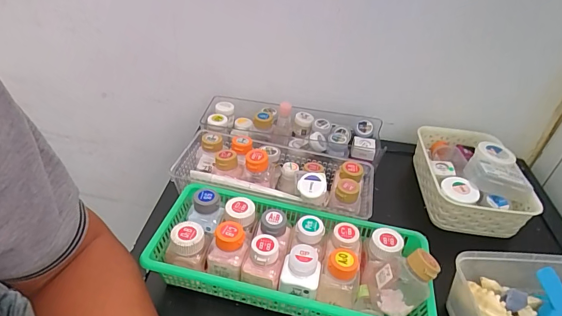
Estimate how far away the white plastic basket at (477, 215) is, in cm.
58.3
